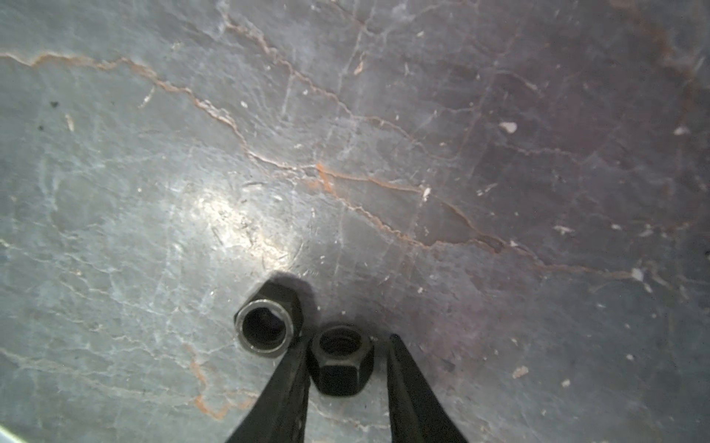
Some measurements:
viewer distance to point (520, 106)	8.4 cm.
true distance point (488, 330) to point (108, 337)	15.1 cm.
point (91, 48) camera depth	8.4 cm.
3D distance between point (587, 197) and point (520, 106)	3.9 cm.
